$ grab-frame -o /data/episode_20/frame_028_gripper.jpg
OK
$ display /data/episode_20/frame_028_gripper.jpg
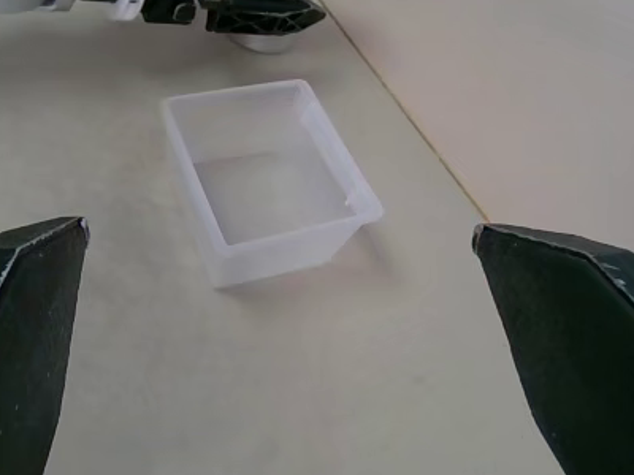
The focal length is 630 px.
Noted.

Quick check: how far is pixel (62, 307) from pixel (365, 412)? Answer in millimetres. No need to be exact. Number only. 207
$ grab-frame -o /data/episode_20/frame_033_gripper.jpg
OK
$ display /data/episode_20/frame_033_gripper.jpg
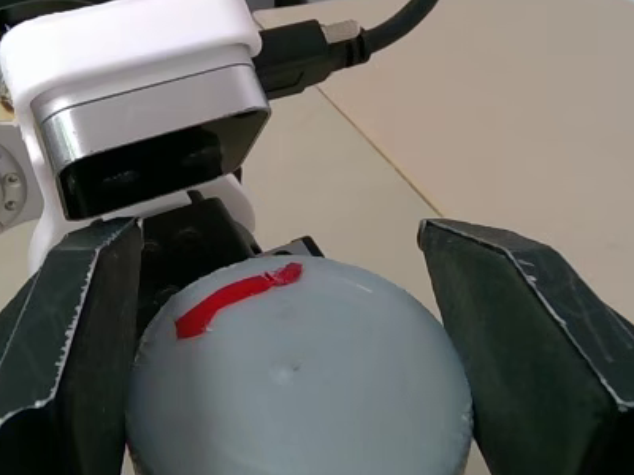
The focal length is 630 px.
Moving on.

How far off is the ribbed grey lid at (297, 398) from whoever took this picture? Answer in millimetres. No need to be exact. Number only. 81
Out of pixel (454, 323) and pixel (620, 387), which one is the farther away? pixel (454, 323)
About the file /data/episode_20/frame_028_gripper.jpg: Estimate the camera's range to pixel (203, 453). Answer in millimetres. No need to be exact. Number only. 246
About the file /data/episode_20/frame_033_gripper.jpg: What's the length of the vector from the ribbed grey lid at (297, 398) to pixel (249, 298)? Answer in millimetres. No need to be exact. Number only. 18
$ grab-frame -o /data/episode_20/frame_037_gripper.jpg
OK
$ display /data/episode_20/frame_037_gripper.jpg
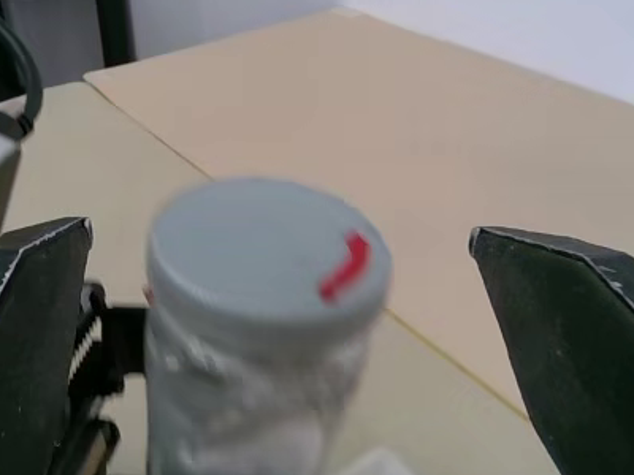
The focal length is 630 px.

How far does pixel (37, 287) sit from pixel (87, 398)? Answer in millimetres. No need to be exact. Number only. 108
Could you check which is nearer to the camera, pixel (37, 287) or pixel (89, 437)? pixel (37, 287)
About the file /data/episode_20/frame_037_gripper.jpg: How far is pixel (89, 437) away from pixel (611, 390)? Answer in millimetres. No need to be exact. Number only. 144
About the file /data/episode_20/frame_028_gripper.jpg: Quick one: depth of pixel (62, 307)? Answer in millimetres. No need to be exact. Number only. 89
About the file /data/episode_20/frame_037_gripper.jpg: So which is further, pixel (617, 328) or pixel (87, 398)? pixel (87, 398)
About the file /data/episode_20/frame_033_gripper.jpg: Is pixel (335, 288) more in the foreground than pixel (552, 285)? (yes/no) no
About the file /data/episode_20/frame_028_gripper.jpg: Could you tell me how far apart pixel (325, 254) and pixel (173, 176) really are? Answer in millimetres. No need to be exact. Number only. 87
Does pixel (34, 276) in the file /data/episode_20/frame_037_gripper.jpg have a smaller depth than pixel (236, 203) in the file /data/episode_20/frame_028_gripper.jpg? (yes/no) yes
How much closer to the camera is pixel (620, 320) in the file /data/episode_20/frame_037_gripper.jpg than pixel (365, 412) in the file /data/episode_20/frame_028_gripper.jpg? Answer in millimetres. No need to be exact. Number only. 203
